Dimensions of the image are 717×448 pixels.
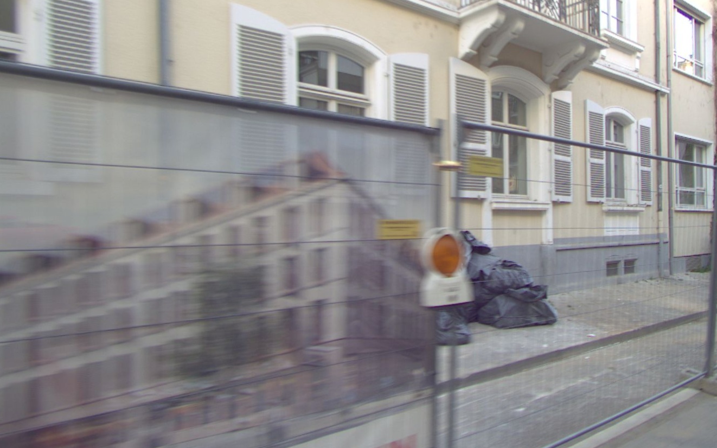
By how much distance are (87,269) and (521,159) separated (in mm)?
10221

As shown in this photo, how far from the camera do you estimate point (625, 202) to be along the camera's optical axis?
1216cm

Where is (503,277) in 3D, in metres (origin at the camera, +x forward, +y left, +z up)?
(7.76, -2.14, -0.76)

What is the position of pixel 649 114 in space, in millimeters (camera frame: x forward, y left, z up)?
(13187, -7428, 2698)

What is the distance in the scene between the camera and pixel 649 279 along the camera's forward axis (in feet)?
40.7

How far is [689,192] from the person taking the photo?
17009 millimetres

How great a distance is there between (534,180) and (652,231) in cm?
481

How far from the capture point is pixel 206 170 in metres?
1.98

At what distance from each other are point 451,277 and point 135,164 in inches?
249

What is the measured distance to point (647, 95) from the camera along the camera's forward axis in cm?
1315

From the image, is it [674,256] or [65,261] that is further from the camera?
[674,256]

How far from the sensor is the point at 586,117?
11.5 meters

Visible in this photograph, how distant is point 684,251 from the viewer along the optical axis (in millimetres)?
14786

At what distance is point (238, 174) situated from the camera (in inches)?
80.1

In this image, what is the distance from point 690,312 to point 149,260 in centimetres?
935

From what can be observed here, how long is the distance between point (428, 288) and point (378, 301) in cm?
98

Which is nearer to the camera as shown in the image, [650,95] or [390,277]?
[390,277]

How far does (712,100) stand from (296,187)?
1825cm

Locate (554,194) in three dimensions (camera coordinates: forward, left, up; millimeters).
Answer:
(10598, -3956, 572)

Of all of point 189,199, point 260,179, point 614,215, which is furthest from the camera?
point 614,215

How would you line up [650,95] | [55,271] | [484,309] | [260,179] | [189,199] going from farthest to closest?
[650,95] → [484,309] → [260,179] → [189,199] → [55,271]

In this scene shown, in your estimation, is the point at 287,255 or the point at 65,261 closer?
the point at 65,261

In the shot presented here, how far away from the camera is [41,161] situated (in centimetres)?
168
